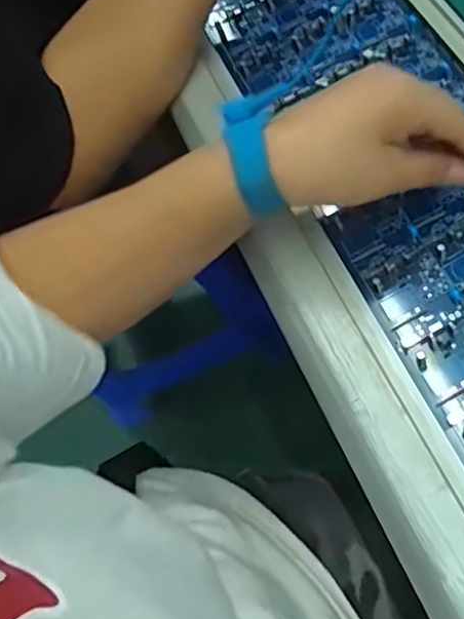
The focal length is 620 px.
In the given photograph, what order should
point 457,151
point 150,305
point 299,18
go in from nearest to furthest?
point 457,151, point 150,305, point 299,18

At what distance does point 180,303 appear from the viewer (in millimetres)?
1233

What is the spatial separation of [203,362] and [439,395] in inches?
27.93

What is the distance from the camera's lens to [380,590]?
41.5cm

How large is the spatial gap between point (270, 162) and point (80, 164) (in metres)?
0.17

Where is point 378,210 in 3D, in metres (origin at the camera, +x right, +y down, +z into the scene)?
(0.092, -0.062, 0.375)

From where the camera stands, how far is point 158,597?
0.872ft

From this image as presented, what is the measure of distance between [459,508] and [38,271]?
10.14 inches

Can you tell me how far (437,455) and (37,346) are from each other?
0.648 ft

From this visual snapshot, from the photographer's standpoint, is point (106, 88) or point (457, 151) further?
point (106, 88)

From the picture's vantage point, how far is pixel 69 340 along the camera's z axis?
34.1 centimetres

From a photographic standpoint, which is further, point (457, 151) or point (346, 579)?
point (346, 579)

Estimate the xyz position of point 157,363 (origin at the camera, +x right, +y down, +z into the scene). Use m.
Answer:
(-0.105, 0.082, 1.030)

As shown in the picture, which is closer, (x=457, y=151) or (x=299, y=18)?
(x=457, y=151)

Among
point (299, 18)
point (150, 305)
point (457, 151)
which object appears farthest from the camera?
point (299, 18)

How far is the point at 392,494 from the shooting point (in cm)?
30.6

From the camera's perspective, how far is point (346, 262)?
1.223ft

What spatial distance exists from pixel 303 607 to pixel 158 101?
1.114 ft

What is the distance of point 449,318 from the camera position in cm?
33.8

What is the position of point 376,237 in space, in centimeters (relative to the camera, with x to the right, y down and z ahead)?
(9.0, -4.4, 37.1)

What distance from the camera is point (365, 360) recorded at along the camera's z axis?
0.33 meters

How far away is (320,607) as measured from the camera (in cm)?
39.4

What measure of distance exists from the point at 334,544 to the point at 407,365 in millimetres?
160
